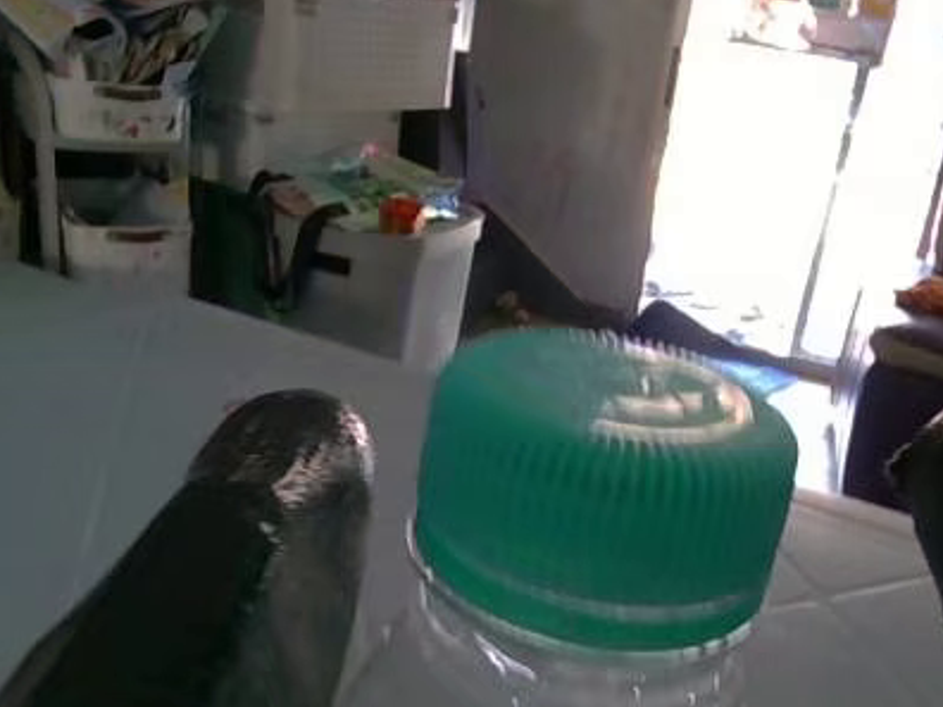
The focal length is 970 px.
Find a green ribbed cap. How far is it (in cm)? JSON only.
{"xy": [608, 491], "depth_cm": 8.0}
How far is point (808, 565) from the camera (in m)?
0.501
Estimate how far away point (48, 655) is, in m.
0.061
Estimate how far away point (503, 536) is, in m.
0.082
